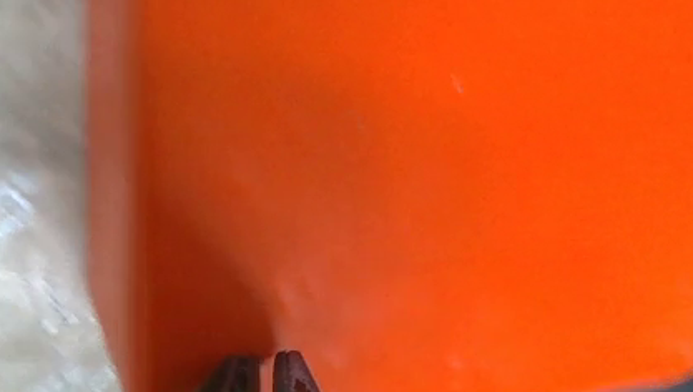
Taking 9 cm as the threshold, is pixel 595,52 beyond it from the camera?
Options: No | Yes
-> Yes
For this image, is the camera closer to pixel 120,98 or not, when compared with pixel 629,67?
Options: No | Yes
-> Yes
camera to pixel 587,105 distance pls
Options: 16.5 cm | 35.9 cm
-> 16.5 cm
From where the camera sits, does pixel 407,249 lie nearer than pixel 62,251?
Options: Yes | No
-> Yes
